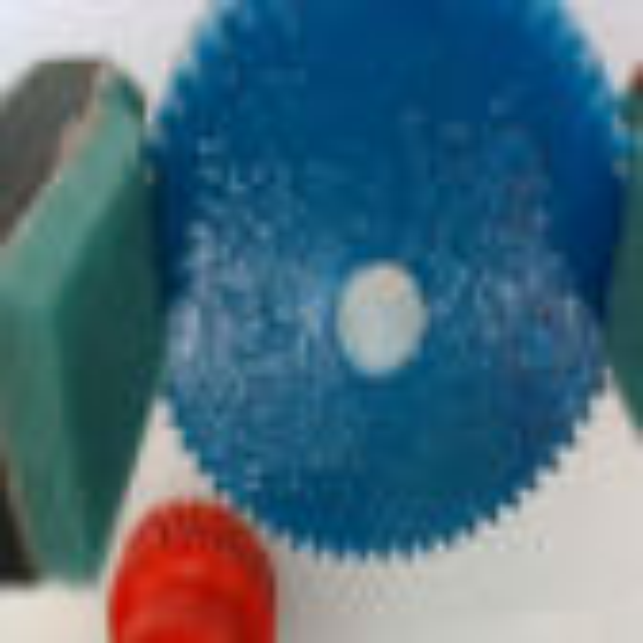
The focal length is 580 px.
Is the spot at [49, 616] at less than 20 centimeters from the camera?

Nope.

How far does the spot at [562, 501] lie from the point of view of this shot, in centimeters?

I'd estimate 27.8 centimeters.

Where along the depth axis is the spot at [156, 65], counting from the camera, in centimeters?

23.7 centimeters or so.

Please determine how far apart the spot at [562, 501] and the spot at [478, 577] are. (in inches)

The distance is about 2.5 inches.

